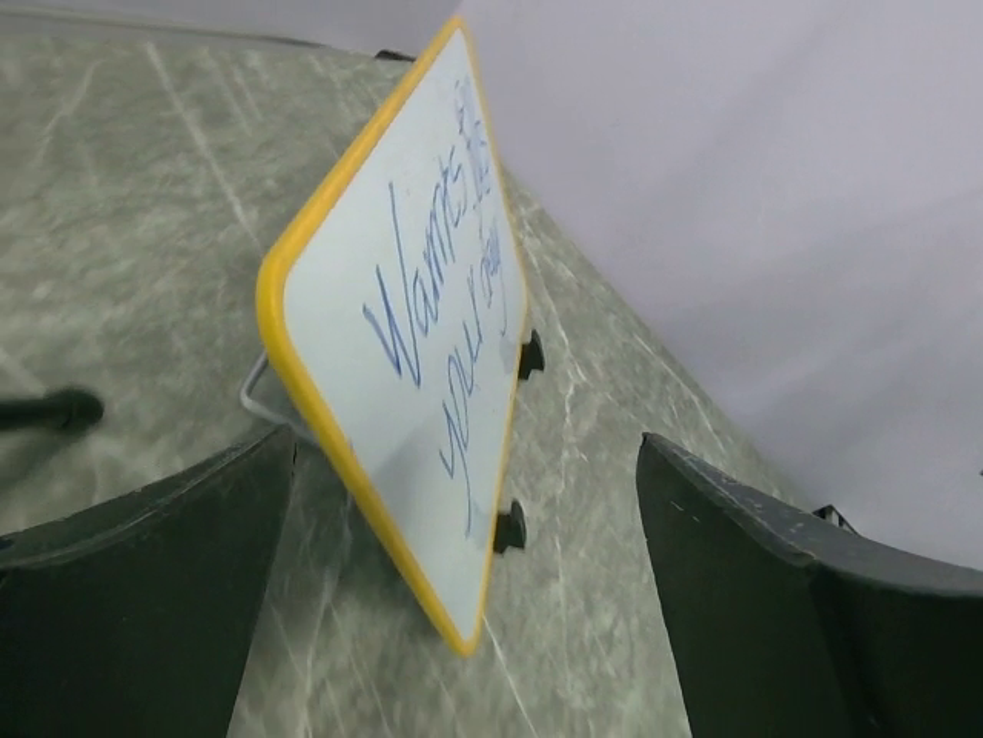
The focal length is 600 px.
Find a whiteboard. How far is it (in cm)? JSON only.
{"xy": [390, 292], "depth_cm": 22.4}
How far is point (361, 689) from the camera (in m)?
0.261
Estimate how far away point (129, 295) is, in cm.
29.8
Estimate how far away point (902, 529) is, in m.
0.674
